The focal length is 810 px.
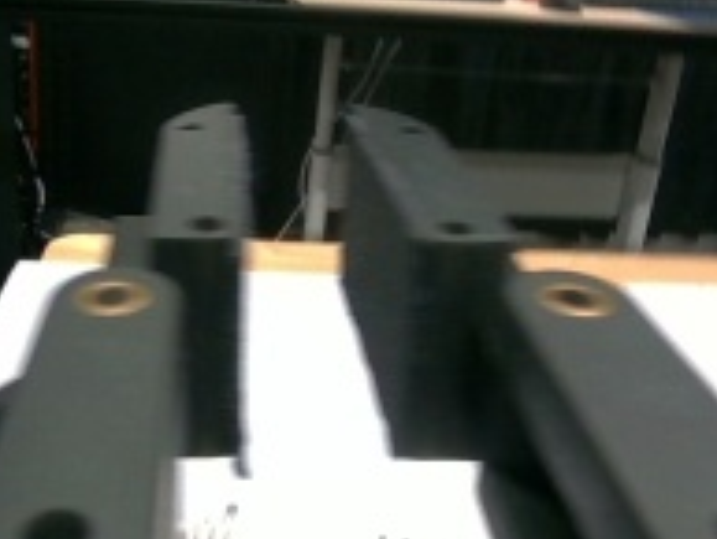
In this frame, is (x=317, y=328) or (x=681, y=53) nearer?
(x=317, y=328)

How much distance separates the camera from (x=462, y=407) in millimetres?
91

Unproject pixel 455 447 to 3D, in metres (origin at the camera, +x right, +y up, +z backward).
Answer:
(0.010, -0.019, -0.093)

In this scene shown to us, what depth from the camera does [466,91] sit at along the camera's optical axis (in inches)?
91.99

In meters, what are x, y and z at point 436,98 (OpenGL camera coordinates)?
(0.215, 0.490, -2.340)

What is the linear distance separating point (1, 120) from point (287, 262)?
3.754 ft

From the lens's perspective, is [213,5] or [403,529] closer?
[403,529]

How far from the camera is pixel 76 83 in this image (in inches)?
81.19

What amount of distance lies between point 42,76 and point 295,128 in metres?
0.696

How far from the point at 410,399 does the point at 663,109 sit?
2051mm

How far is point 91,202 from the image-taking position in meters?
2.190

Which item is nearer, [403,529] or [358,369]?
[403,529]

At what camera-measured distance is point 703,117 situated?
2.327 metres

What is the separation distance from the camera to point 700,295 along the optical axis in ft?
1.751

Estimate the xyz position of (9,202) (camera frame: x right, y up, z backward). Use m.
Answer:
(-0.695, 0.131, -1.521)

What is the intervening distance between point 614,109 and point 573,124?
11.3 centimetres

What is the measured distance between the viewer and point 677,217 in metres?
2.449

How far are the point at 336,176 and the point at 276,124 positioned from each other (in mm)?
308

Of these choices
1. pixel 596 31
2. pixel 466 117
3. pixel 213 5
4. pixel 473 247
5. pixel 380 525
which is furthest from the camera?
pixel 466 117

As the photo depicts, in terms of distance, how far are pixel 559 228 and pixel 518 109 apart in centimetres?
37.7

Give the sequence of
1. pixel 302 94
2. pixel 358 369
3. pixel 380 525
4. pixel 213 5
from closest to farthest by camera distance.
pixel 380 525, pixel 358 369, pixel 213 5, pixel 302 94

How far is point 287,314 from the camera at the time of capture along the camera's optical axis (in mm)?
437

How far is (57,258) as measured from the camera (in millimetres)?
512
